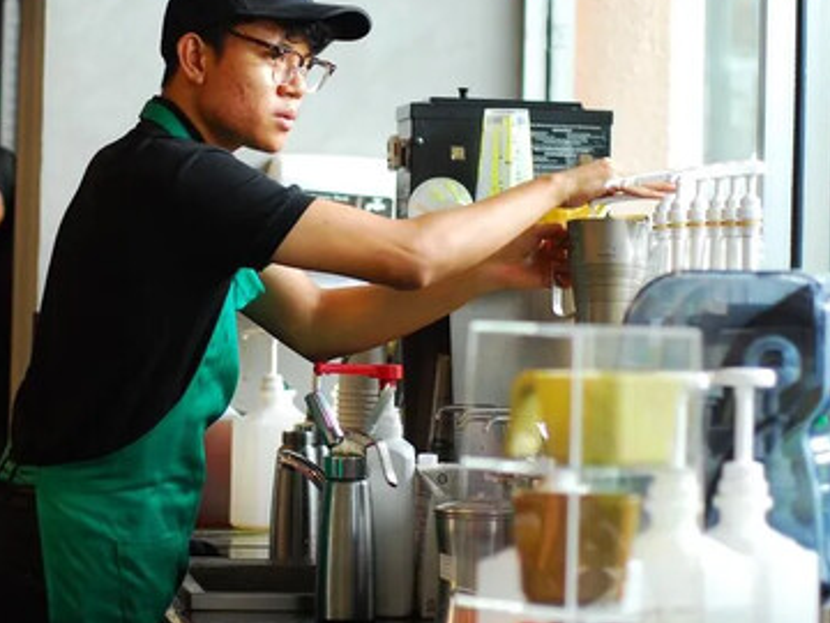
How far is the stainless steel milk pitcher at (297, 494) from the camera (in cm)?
348.6
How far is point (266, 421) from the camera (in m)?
4.184
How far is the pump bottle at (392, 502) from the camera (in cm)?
302.7
